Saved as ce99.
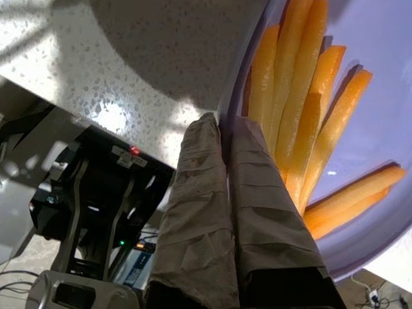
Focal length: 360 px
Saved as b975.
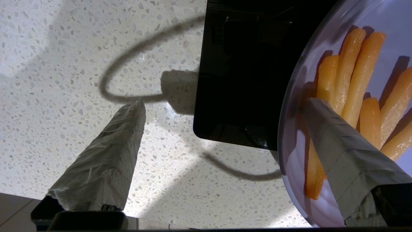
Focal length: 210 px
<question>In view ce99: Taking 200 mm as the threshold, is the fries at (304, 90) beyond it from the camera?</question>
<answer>No</answer>
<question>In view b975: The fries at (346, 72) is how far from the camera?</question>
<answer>Roughly 114 mm from the viewpoint.</answer>
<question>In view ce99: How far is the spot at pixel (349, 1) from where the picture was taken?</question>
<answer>About 161 mm.</answer>
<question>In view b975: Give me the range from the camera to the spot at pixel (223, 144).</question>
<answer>Its depth is about 161 mm.</answer>
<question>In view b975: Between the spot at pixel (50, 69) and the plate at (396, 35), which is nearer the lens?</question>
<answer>That would be the plate at (396, 35).</answer>
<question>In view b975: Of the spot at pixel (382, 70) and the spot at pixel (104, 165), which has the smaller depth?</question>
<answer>I'd say the spot at pixel (104, 165).</answer>
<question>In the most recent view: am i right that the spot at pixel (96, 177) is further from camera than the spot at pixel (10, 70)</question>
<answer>No</answer>
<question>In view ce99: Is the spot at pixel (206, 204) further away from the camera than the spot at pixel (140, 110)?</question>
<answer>No</answer>
